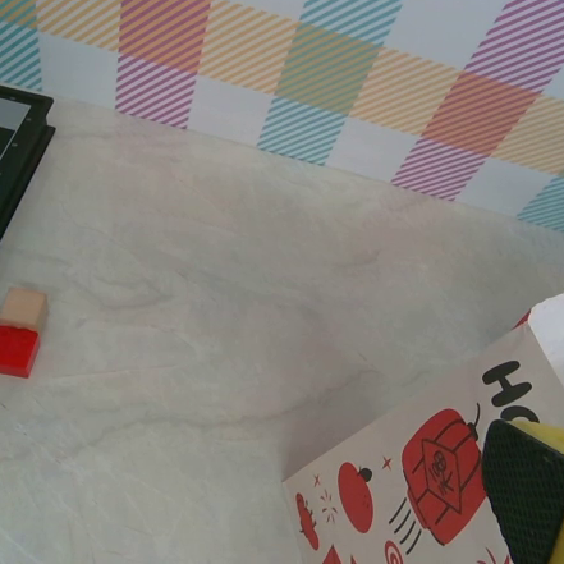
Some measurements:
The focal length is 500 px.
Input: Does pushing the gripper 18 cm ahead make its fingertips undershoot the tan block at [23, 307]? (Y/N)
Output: Y
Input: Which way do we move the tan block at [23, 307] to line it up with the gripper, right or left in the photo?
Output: right
